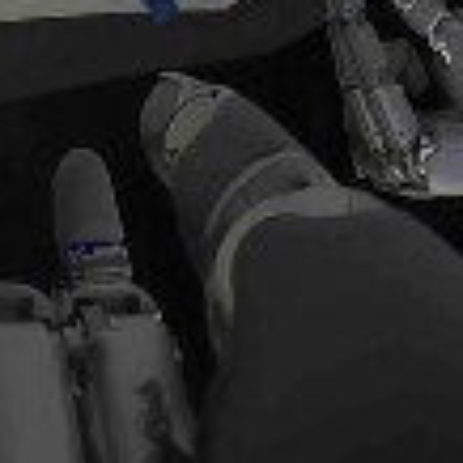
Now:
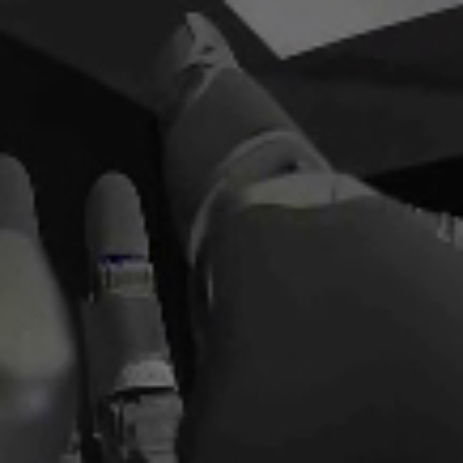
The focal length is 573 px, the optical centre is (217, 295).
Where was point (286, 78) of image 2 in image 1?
[233, 12]
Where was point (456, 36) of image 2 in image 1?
out of view
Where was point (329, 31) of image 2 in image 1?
out of view
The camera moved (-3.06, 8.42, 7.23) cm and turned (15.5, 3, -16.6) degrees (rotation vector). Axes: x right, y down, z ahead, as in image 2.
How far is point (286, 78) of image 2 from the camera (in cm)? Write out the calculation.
In image 1: (233, 12)
Lens distortion: too large to triangulate
Estimated depth ≈ 45.4 cm
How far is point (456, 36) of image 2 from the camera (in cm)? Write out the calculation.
In image 1: out of view, so can't triangulate
Estimated depth ≈ 40.0 cm
